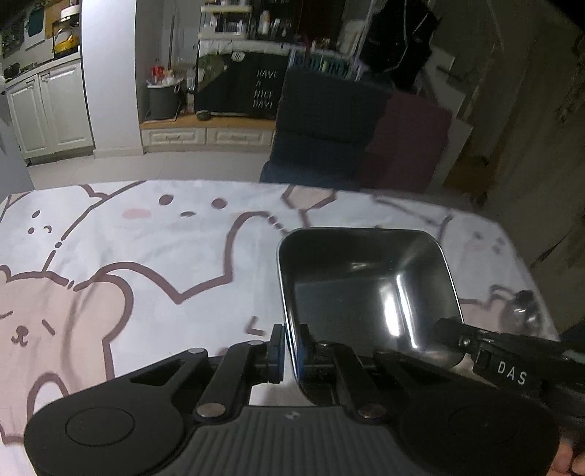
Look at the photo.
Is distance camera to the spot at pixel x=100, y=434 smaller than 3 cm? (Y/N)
N

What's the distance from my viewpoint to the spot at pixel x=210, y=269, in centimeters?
32.7 cm

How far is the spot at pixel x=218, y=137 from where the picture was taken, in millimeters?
1743 mm

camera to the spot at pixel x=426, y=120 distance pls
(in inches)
59.9 in

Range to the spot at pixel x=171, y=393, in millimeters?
64 mm

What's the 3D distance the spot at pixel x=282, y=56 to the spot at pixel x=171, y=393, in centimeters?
189.4 cm

